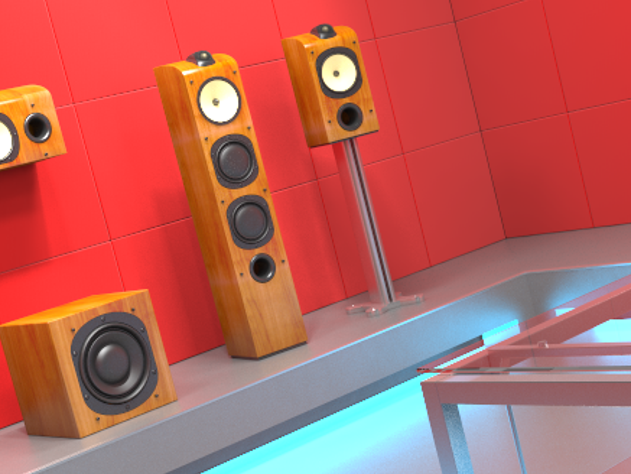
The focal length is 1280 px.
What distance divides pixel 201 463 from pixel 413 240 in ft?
5.95

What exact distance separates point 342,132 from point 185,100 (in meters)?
0.63

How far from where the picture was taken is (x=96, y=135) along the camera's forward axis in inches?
180

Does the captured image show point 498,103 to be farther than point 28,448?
Yes

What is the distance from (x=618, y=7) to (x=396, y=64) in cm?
95

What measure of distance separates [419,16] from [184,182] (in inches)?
66.8

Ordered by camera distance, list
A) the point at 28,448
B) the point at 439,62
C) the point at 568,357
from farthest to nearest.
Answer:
the point at 439,62 → the point at 28,448 → the point at 568,357

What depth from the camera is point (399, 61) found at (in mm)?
5540

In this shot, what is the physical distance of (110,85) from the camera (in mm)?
4621

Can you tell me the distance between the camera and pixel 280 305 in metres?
4.35

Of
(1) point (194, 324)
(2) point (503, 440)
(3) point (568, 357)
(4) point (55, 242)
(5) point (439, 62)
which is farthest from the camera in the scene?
(5) point (439, 62)

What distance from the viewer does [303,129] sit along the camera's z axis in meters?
4.77

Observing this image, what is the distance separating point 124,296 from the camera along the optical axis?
3875 mm

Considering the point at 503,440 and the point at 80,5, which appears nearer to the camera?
the point at 503,440

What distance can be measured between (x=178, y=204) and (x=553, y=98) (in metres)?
1.74

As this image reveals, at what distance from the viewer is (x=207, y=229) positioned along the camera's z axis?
4.37 m

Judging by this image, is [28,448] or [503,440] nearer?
[503,440]

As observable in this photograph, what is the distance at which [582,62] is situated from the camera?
532 cm

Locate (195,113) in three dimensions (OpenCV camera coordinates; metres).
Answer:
(-0.40, -0.41, 4.22)

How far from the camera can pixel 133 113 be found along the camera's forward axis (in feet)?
15.3

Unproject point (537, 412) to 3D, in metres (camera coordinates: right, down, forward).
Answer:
(0.65, 0.51, 3.74)

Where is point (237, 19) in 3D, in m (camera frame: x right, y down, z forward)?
(-0.30, -0.84, 5.01)

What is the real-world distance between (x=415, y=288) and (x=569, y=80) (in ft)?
3.71
